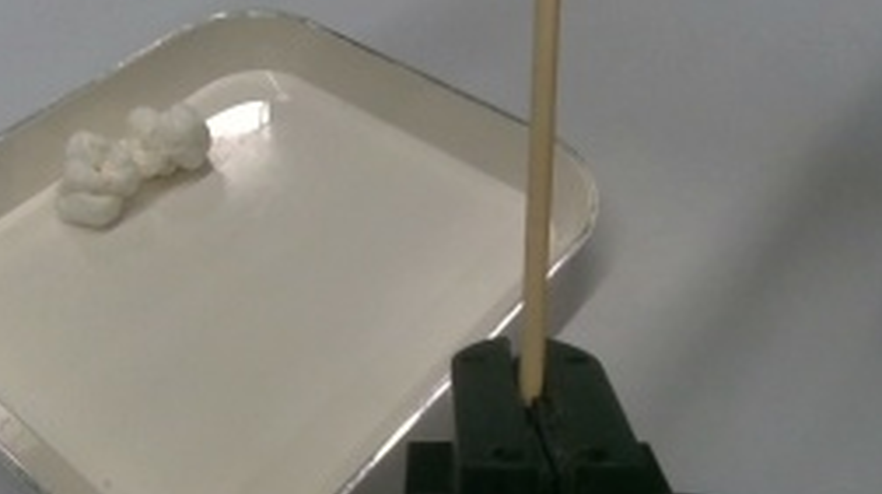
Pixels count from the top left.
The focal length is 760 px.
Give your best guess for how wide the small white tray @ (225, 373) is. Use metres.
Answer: Roughly 0.151 metres
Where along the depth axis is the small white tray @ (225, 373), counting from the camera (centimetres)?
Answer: Roughly 18.5 centimetres
